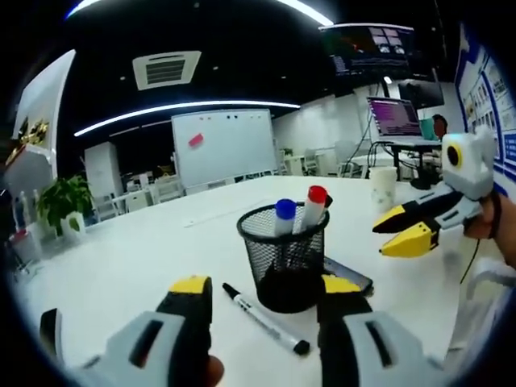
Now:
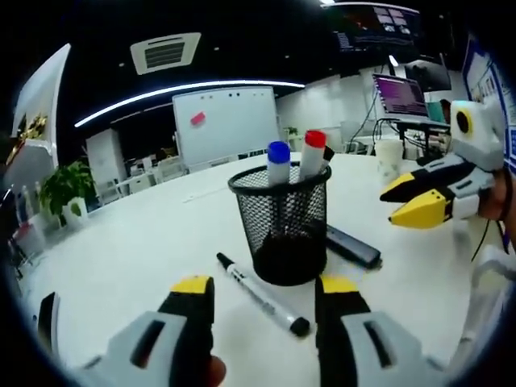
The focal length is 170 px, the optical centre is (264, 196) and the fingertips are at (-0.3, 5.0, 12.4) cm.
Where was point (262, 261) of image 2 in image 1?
[266, 291]
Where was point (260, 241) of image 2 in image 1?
[264, 272]
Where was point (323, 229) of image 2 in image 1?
[321, 260]
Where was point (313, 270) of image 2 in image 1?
[313, 298]
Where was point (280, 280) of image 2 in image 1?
[283, 308]
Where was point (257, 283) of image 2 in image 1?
[262, 312]
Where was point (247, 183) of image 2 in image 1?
[255, 229]
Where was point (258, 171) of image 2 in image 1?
[262, 211]
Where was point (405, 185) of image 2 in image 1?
[396, 217]
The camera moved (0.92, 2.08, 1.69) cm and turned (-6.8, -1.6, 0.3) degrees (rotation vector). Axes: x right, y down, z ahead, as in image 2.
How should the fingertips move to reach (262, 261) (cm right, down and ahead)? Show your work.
Same point in image 1: (266, 291)
Lens distortion: too large to triangulate
Estimated depth ≈ 14.3 cm
Right of the camera ≈ -0.2 cm
Down from the camera ≈ 5.8 cm
From the fingertips = (right, down, depth) - fingertips = (-0.2, 5.8, 14.3) - (-0.3, 5.0, 12.4) = (0.1, 0.8, 1.9) cm
Between the fingers? no
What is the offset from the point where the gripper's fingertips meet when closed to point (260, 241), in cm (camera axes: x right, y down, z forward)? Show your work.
Same point in image 1: (264, 272)
Lens distortion: too large to triangulate
Estimated depth ≈ 13.3 cm
Right of the camera = (x - centre x) * depth / focal length = (260 - 264) * 13.3 / 170 = -0.3 cm
Down from the camera = (y - centre y) * depth / focal length = (241 - 196) * 13.3 / 170 = 3.5 cm
From the fingertips = (right, down, depth) - fingertips = (-0.3, 3.5, 13.3) - (-0.3, 5.0, 12.4) = (0.0, -1.5, 0.9) cm
Between the fingers? maybe
